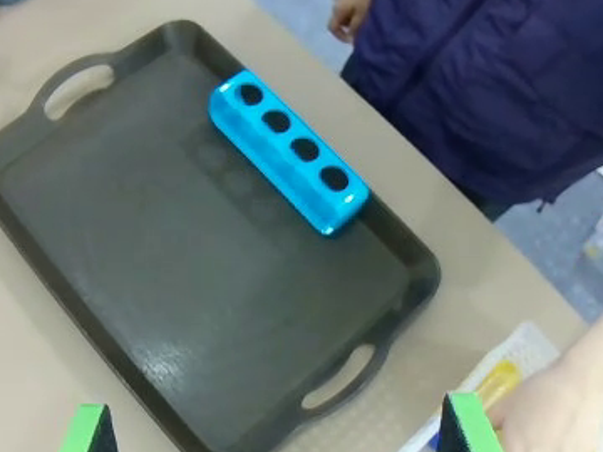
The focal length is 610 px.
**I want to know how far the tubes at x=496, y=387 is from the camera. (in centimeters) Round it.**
Roughly 48 cm from the viewpoint.

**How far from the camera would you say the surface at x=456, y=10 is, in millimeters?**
571 mm or so.

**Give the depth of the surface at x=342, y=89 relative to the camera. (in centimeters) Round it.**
The camera is 65 cm from the surface at x=342, y=89.

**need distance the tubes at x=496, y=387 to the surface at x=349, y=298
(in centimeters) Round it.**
approx 16 cm

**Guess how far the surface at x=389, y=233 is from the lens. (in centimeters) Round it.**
I'd say 57 cm.

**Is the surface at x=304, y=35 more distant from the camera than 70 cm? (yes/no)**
Yes.

